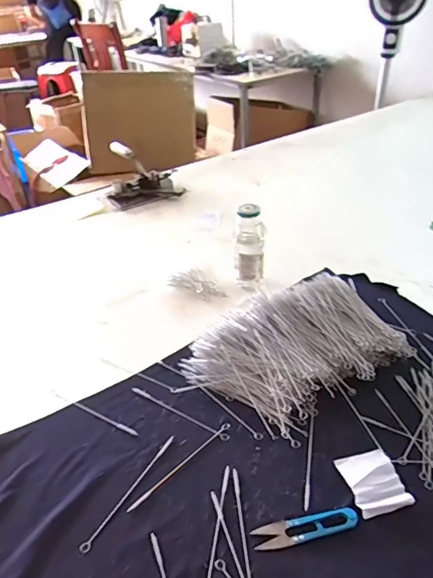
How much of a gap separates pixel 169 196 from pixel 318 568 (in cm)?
93.3

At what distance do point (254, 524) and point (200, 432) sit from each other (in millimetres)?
141

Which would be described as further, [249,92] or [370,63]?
[249,92]

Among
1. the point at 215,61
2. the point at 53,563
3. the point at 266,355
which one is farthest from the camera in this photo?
the point at 215,61

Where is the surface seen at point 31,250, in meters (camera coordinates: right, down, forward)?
(-0.430, -0.088, 1.077)

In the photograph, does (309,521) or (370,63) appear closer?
(309,521)

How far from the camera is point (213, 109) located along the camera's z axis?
2.349 meters

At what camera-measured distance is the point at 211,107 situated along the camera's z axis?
2.356m

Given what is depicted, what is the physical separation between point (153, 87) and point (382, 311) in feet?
4.960

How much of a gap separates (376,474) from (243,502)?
0.167 m

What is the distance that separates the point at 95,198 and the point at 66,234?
0.148 metres

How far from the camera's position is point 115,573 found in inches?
19.36

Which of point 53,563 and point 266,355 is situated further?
point 266,355

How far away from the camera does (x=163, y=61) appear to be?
8.353 ft

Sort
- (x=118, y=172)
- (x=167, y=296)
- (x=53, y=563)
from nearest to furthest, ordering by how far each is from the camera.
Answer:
1. (x=53, y=563)
2. (x=167, y=296)
3. (x=118, y=172)

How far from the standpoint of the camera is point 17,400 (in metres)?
0.686

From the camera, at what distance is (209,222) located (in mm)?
1140

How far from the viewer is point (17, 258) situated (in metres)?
1.054

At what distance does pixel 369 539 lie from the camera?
506mm

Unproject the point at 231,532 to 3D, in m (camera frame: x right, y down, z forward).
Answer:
(0.017, 0.272, 0.519)

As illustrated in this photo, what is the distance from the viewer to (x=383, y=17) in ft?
5.820

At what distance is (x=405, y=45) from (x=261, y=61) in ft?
2.276

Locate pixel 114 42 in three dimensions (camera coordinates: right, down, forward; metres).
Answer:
(-0.525, -1.263, 2.373)
